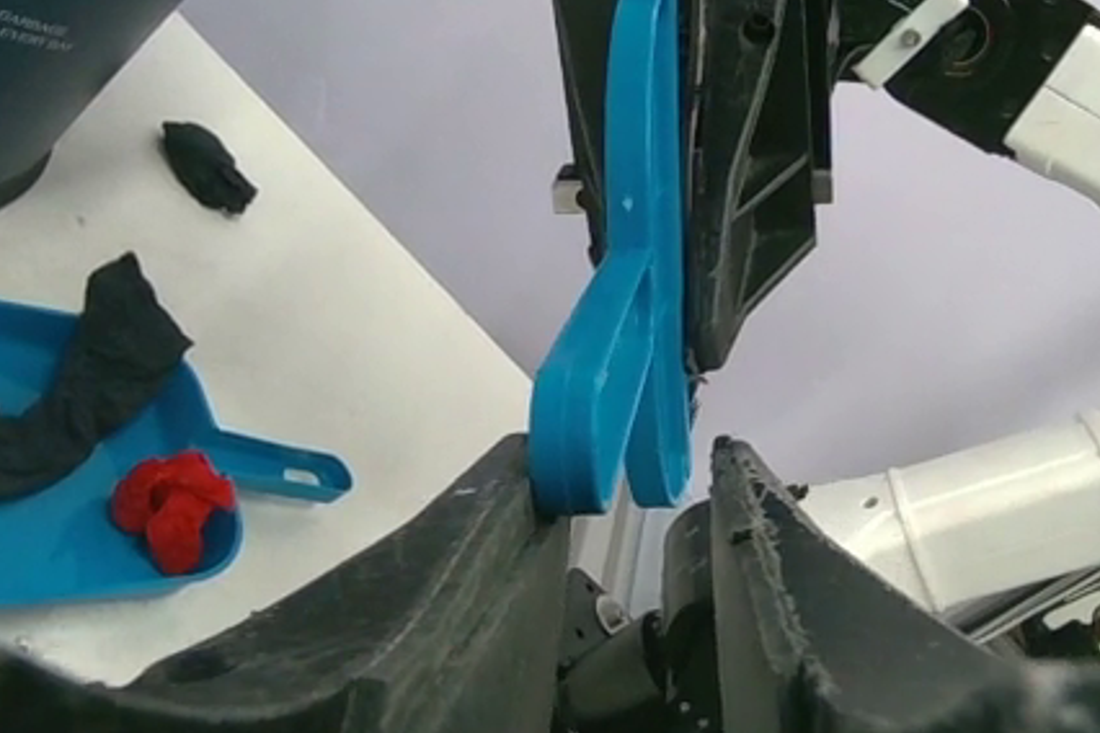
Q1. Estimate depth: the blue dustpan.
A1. That's 0.359 meters.

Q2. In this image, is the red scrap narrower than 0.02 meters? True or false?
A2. False.

